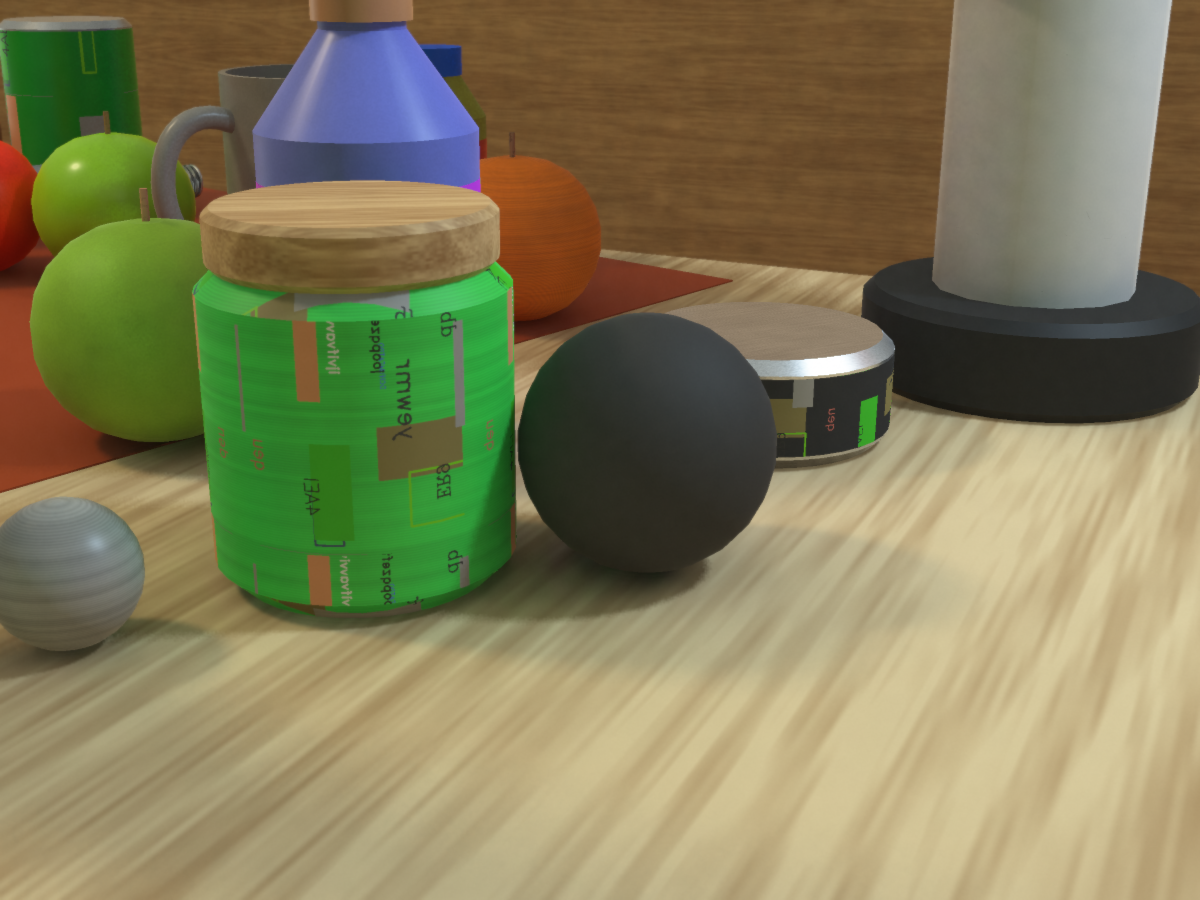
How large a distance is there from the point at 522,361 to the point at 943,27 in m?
2.842

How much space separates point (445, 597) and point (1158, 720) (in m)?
0.165

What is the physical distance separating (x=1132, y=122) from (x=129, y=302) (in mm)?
333

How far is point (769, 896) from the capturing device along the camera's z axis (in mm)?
255

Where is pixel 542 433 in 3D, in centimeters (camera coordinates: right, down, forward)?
(-1.4, -0.4, 36.1)

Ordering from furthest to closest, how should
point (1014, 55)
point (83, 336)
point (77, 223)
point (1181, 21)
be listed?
point (1181, 21) → point (77, 223) → point (1014, 55) → point (83, 336)

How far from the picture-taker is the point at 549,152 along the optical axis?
3560 mm

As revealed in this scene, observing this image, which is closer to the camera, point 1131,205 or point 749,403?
point 749,403

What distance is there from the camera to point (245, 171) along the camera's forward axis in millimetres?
636

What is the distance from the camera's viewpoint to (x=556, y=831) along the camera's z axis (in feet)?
0.898

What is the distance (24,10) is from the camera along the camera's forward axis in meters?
3.938

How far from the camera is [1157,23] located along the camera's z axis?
19.48 inches

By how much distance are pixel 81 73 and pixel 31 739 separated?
618 millimetres

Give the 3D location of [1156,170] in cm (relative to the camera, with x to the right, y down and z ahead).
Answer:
(117.3, -58.9, 311.5)

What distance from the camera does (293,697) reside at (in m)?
0.321

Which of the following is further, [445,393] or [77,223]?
[77,223]

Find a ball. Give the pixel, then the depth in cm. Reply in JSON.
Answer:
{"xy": [68, 573], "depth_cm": 32.4}

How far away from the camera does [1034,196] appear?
0.506 m
